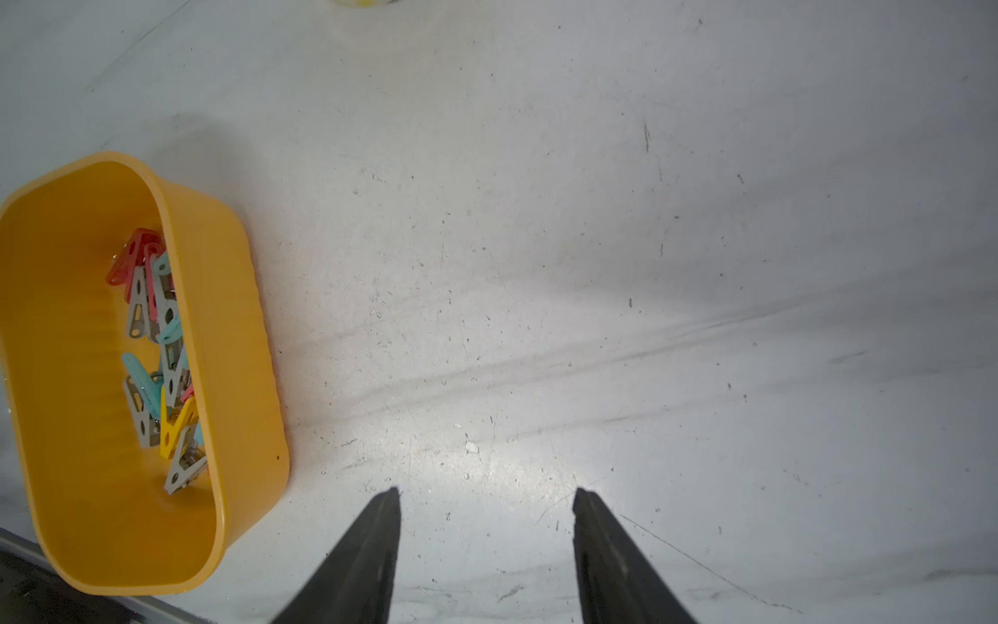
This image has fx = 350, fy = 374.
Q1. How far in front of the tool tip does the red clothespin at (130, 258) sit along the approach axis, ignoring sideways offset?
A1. About 19.5 cm.

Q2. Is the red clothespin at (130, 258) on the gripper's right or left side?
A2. Left, that's it.

